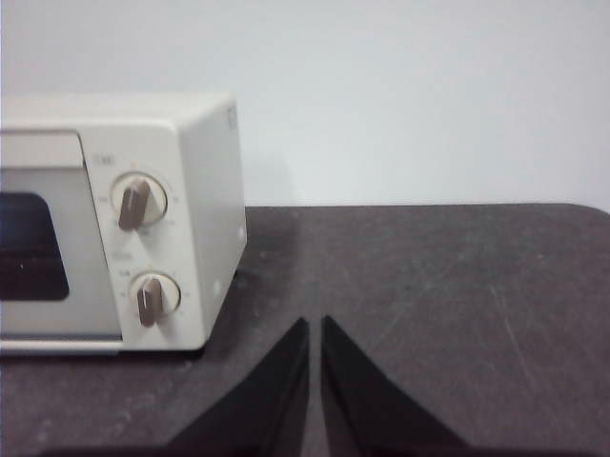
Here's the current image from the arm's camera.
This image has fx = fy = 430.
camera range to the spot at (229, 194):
41.8 centimetres
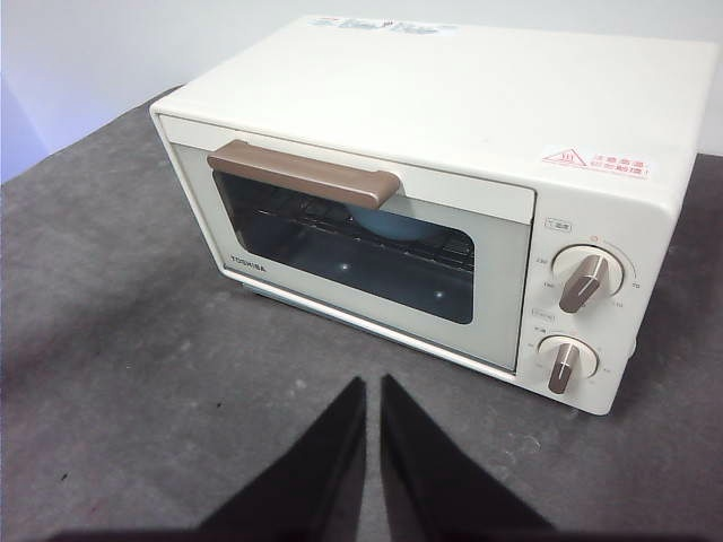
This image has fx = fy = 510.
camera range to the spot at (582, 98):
31.6 centimetres
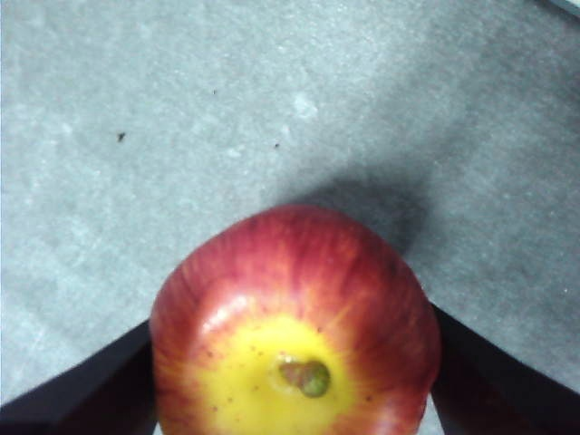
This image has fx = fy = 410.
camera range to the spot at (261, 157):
14.6 centimetres
